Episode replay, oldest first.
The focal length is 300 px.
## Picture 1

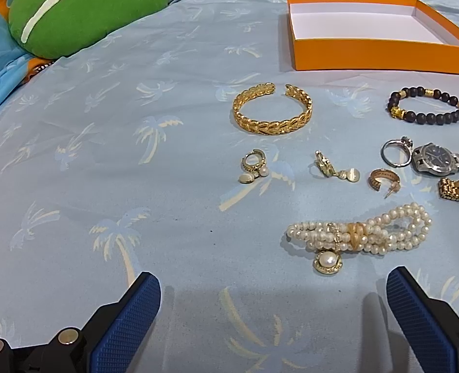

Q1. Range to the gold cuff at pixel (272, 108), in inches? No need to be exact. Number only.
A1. 9

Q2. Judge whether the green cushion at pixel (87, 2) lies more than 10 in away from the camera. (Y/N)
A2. Y

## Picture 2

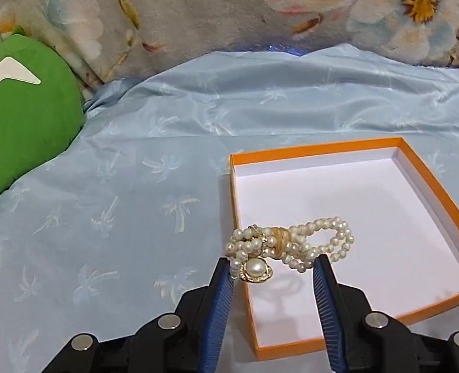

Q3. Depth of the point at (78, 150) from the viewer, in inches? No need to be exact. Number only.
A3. 16

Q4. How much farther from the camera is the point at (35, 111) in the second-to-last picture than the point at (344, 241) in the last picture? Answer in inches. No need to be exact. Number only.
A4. 8

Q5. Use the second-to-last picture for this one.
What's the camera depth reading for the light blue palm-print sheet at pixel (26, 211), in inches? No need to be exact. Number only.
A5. 8

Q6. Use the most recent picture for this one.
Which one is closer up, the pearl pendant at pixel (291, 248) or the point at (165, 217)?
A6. pearl pendant at pixel (291, 248)

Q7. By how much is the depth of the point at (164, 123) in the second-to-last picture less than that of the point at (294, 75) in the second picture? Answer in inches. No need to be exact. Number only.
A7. 7

